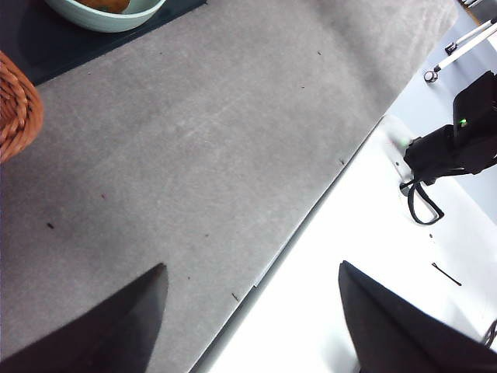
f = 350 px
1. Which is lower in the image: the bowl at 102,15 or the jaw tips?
the jaw tips
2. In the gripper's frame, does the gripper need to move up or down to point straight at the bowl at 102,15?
up
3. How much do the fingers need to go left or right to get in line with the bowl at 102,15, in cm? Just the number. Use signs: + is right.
-12.4
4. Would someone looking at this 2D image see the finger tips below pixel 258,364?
no
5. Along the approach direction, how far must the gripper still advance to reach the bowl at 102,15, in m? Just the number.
0.210
